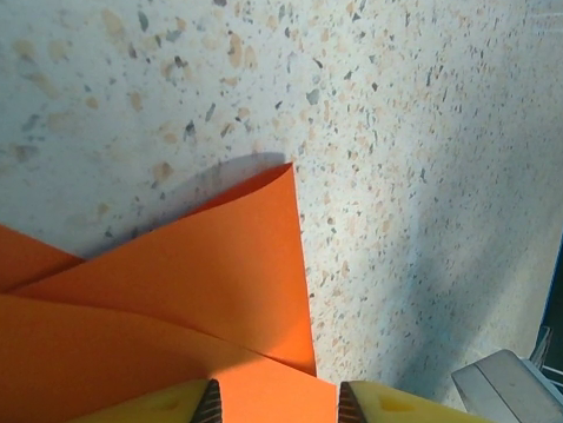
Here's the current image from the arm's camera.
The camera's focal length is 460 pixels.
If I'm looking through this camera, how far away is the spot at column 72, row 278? The depth is 6.7 centimeters.
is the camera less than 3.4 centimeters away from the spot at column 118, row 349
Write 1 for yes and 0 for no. 0
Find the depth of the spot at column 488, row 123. Depth: 20.8 centimeters.
